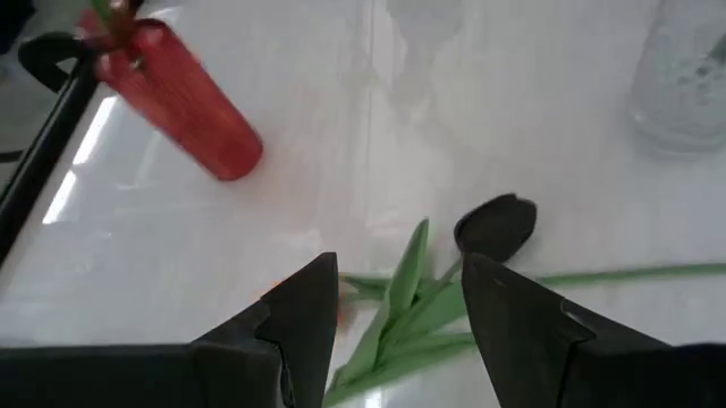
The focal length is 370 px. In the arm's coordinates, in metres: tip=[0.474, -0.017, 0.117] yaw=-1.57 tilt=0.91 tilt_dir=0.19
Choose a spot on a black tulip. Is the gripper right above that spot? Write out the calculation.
Black tulip: pixel (492, 231)
Where the gripper would land: (434, 341)
Error right in the picture ≈ 0.038 m
Error up in the picture ≈ 0.050 m
Picture right, in the arm's axes = (cos(yaw), sin(yaw)) = (cos(-1.57), sin(-1.57)) = (0.001, -1.000)
Picture up, in the arm's axes = (-sin(yaw), cos(yaw)) = (1.000, 0.001)
Move = error right × picture right + error up × picture up = 0.038 × (0.001, -1.000) + 0.050 × (1.000, 0.001) = (0.050, -0.038) m
Target = tip + move = (0.474, -0.017) + (0.050, -0.038) = (0.524, -0.055) m
Length of the move = √(0.050² + (-0.038)²) = 0.063 m
Lined up (within 0.02 m)? 0.063 ≥ 0.02, so no
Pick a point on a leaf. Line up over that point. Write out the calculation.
Leaf: pixel (397, 300)
Where the gripper would land: (434, 341)
Error right in the picture ≈ -0.018 m
Error up in the picture ≈ 0.022 m
Picture right, in the arm's axes = (cos(yaw), sin(yaw)) = (cos(-1.57), sin(-1.57)) = (0.001, -1.000)
Picture up, in the arm's axes = (-sin(yaw), cos(yaw)) = (1.000, 0.001)
Move = error right × picture right + error up × picture up = -0.018 × (0.001, -1.000) + 0.022 × (1.000, 0.001) = (0.022, 0.018) m
Target = tip + move = (0.474, -0.017) + (0.022, 0.018) = (0.496, 0.001) m
Length of the move = √(0.022² + 0.018²) = 0.028 m
Lined up to begin with (within 0.02 m)? 0.028 ≥ 0.02, so no
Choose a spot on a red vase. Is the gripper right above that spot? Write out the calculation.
Red vase: pixel (152, 69)
Where the gripper would land: (434, 341)
Error right in the picture ≈ -0.139 m
Error up in the picture ≈ 0.137 m
Picture right, in the arm's axes = (cos(yaw), sin(yaw)) = (cos(-1.57), sin(-1.57)) = (0.001, -1.000)
Picture up, in the arm's axes = (-sin(yaw), cos(yaw)) = (1.000, 0.001)
Move = error right × picture right + error up × picture up = -0.139 × (0.001, -1.000) + 0.137 × (1.000, 0.001) = (0.137, 0.139) m
Target = tip + move = (0.474, -0.017) + (0.137, 0.139) = (0.611, 0.122) m
Length of the move = √(0.137² + 0.139²) = 0.195 m
Lined up (within 0.02 m)? 0.195 ≥ 0.02, so no
